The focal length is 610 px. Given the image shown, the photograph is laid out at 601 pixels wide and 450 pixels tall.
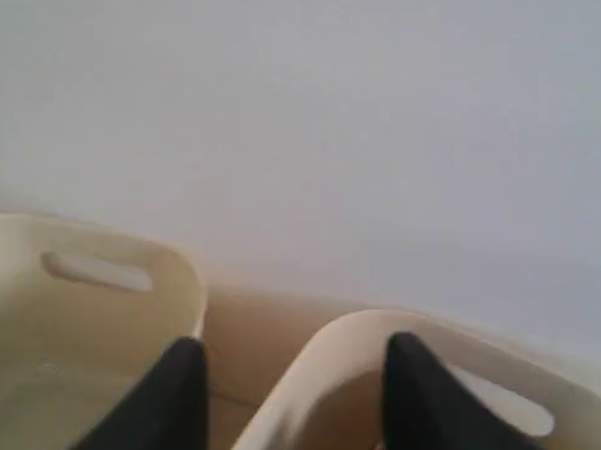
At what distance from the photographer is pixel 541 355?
0.333 m

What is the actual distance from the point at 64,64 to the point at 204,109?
0.247ft

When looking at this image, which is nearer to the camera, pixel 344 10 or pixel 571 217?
pixel 344 10

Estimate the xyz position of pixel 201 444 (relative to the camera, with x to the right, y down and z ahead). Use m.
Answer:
(-0.018, 0.039, 0.109)

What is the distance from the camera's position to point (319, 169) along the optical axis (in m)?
0.302

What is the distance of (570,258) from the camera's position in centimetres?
28.7

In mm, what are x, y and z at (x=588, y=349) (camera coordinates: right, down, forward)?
(149, 64, 319)

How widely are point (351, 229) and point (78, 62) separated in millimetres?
162

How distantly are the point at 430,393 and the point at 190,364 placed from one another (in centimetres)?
3.9

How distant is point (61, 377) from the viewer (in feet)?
1.485

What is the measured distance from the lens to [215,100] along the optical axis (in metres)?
0.294

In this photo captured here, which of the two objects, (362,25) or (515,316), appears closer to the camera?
(362,25)

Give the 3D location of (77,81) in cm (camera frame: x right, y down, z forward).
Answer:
(-11.4, -7.3, 31.1)

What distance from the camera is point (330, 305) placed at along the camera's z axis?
36.3 cm

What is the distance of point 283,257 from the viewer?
0.350 metres

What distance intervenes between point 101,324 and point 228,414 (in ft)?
0.371

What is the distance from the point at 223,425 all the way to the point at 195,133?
0.232 meters

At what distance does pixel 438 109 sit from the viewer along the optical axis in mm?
260

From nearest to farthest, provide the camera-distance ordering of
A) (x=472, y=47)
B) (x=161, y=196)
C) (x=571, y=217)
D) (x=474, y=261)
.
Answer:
(x=472, y=47) → (x=571, y=217) → (x=474, y=261) → (x=161, y=196)

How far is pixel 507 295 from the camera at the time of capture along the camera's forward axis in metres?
0.314

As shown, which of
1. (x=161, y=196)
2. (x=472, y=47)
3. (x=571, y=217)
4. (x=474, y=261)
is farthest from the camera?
(x=161, y=196)

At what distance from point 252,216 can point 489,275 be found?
5.08 inches

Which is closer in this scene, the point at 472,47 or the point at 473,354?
the point at 472,47
